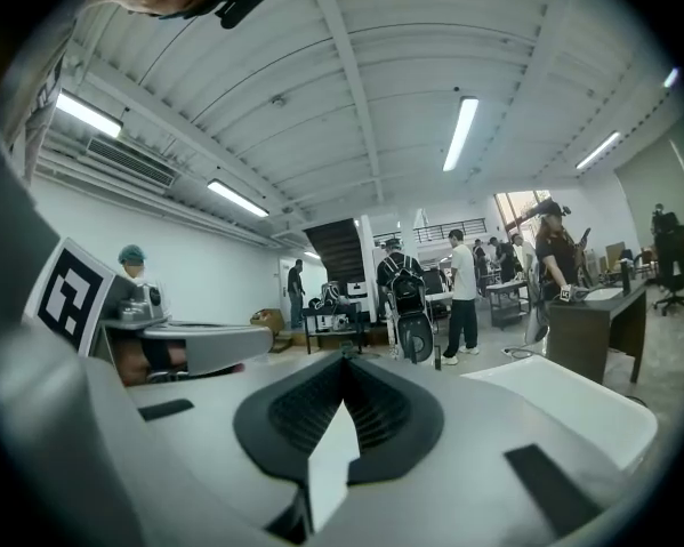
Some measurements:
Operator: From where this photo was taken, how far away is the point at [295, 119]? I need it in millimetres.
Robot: 1389 mm.
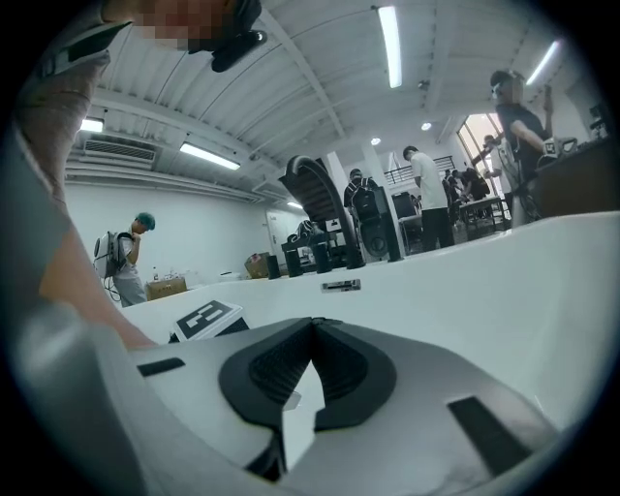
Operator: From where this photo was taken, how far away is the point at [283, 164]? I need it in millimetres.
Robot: 3227 mm.
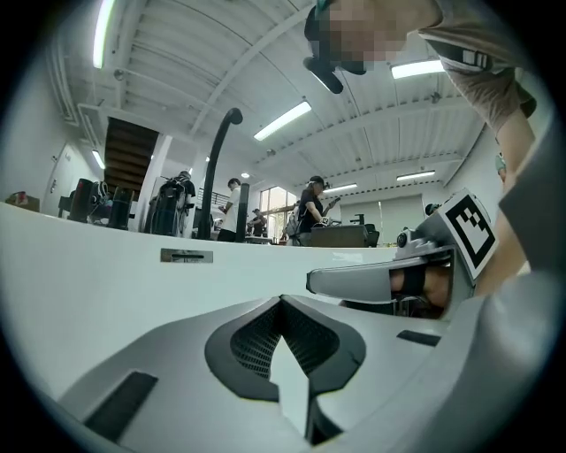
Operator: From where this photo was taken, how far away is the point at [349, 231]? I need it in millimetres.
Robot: 1003 mm.
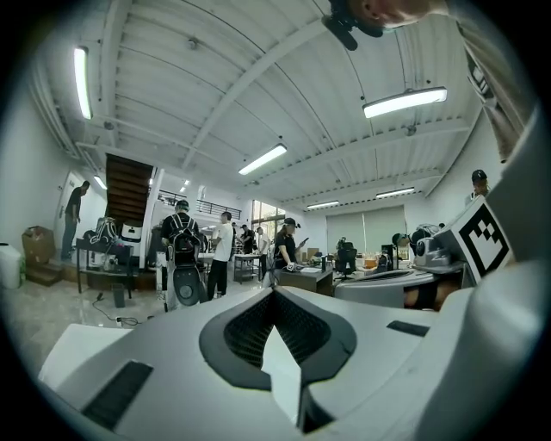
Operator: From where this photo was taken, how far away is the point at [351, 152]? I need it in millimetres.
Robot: 1944 mm.
